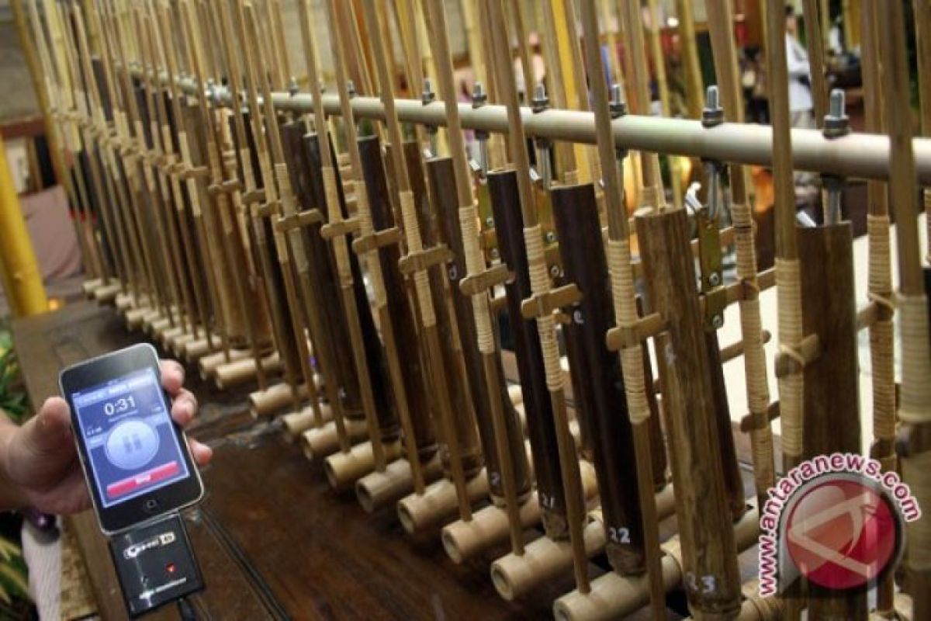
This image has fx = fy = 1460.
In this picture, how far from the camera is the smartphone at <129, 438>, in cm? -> 95.6 cm.
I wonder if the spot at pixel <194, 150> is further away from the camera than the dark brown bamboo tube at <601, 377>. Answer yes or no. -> Yes.
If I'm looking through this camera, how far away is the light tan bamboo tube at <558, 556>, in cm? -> 99.7 cm.
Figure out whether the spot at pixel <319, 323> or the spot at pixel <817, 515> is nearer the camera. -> The spot at pixel <817, 515>.
